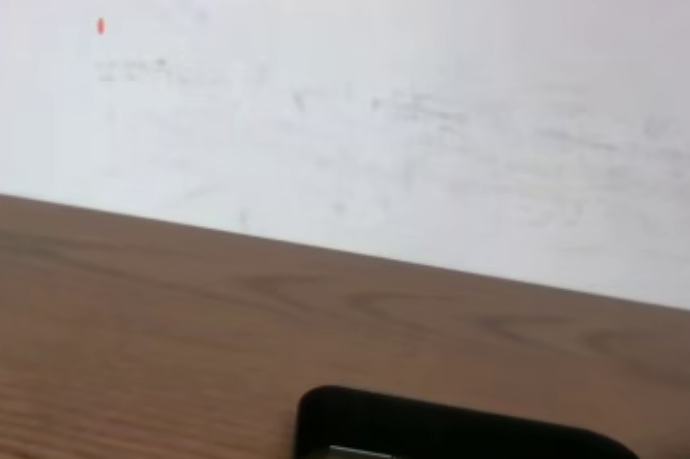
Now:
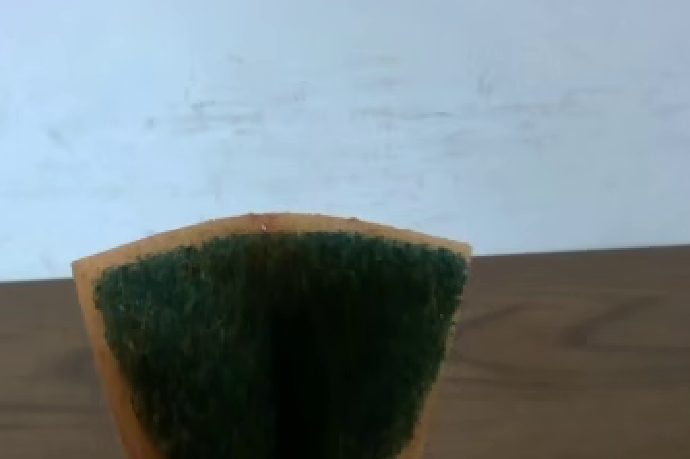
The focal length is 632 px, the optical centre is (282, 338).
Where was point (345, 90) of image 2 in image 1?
[537, 109]
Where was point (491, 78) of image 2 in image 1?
[656, 123]
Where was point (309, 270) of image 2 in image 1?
moved
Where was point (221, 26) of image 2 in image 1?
[457, 35]
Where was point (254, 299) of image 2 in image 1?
moved
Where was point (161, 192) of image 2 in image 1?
[362, 170]
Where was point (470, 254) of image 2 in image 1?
[607, 294]
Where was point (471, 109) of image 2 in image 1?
[636, 148]
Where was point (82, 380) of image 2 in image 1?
[268, 295]
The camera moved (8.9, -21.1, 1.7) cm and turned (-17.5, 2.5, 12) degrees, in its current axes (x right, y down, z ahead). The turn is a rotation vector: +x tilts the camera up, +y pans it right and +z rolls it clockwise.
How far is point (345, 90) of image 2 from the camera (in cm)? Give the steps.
Same point in image 1: (537, 109)
Lens distortion: small
Corrected for the turn = (537, 109) rotated by (17.5, -2.5, -12) degrees = (467, -197)
Disparity in y = -197 − 90 = -287 px
Pixels from centre = -197 − 338 = -535 px
Depth = (focal length × move down − pixels from centre × move ahead) ÷ disparity = (632 × (-21.1) − (-535) × 1.7) ÷ (-287) = (-13335.2 − (-909.5)) ÷ (-287) = -12425.7 ÷ (-287) = 43.3 cm
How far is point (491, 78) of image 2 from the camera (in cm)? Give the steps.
Same point in image 1: (656, 123)
Lens distortion: small
Corrected for the turn = (656, 123) rotated by (17.5, -2.5, -12) degrees = (604, -205)
Disparity in y = -205 − 78 = -283 px
Pixels from centre = -205 − 338 = -543 px
Depth = (focal length × move down − pixels from centre × move ahead) ÷ disparity = (632 × (-21.1) − (-543) × 1.7) ÷ (-283) = (-13335.2 − (-923.1)) ÷ (-283) = -12412.1 ÷ (-283) = 43.9 cm
